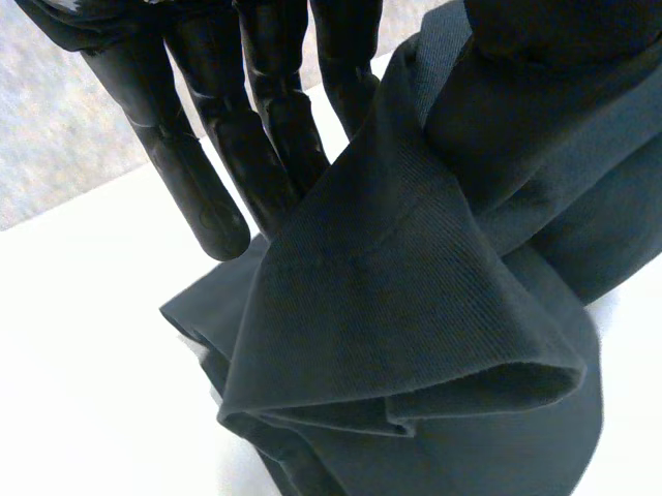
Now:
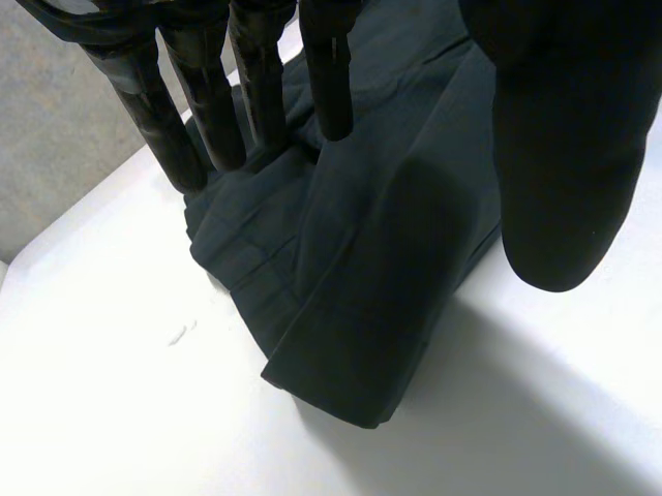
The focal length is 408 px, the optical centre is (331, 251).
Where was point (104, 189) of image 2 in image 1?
[25, 238]
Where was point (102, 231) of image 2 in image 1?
[15, 298]
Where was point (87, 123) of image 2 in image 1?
[22, 162]
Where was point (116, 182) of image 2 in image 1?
[41, 234]
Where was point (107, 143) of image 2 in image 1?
[40, 186]
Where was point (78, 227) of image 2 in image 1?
out of view
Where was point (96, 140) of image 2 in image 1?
[28, 181]
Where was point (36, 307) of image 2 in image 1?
out of view
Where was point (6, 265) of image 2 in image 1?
out of view
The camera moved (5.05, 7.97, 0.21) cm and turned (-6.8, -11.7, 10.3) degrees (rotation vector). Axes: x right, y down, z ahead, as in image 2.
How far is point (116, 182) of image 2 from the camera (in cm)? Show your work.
In image 1: (41, 234)
Lens distortion: small
Corrected for the turn = (41, 234) rotated by (6.8, 11.7, -10.3) degrees = (148, 230)
Shift in y = 230 - 182 = 48 px
Pixels from centre = 230 - 251 = -21 px
Depth = (focal length × move down - pixels from centre × move ahead) / shift = (408 × 7.97 - (-21) × 0.21) / 48 = (3251.76 - (-4.41)) / 48 = 3256.17 / 48 = 67.8 cm
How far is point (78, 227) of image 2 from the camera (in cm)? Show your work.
In image 1: out of view, so can't triangulate
Depth by eye ≈ 62.1 cm
